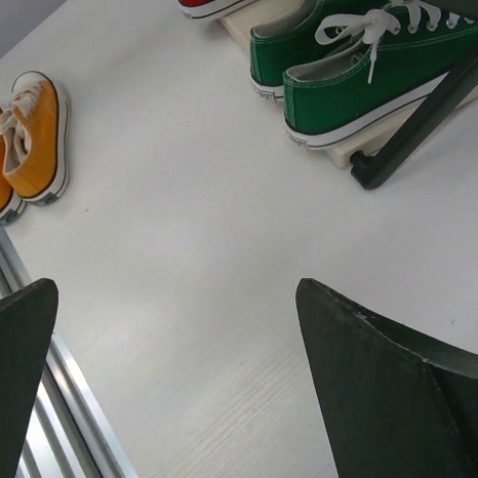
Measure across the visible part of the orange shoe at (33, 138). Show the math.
True size ≈ 7.9 cm
Opposite edges: (4, 138), (66, 138)
Size in the image = 66 - 4 = 62 px
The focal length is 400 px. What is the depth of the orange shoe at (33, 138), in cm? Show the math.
Depth = focal length × true size / size in the image = 400 × 7.9 / 62 = 51.0 cm
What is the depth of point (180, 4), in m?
0.524
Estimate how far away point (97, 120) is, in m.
0.570
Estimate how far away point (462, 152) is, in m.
0.362
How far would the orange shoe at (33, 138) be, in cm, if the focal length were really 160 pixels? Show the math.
Depth = focal length × true size / size in the image = 160 × 7.9 / 62 = 20.4 cm
